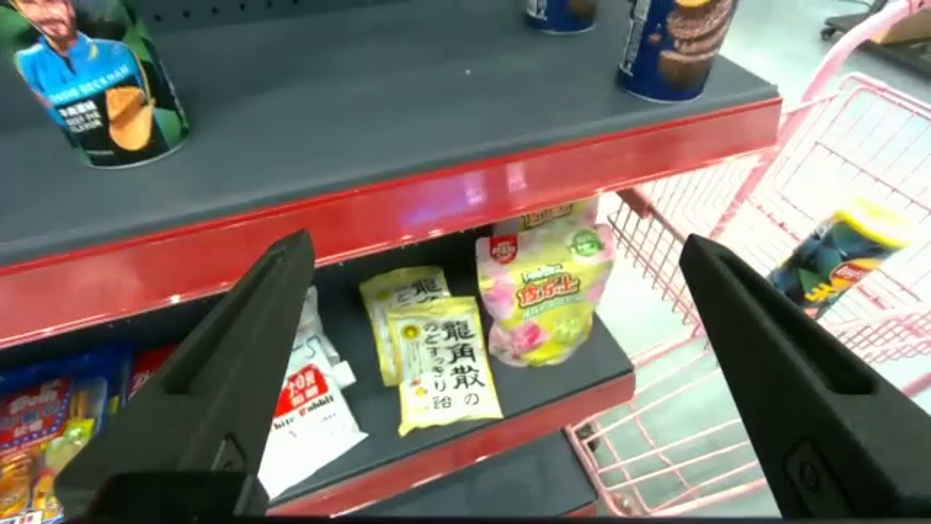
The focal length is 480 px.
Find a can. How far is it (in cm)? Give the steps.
Pixel: (76, 42)
Edge pixels: (44, 104), (147, 34)
Apparent size = √((147 − 44)² + (104 − 34)²) = 125 px
Physical size ≈ 6.7 cm
Distance = focal length × physical size ÷ apparent size = 480 × 6.7 ÷ 125 = 25.7 cm
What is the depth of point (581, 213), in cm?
61.1
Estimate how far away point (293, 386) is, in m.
0.599
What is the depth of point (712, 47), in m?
0.313
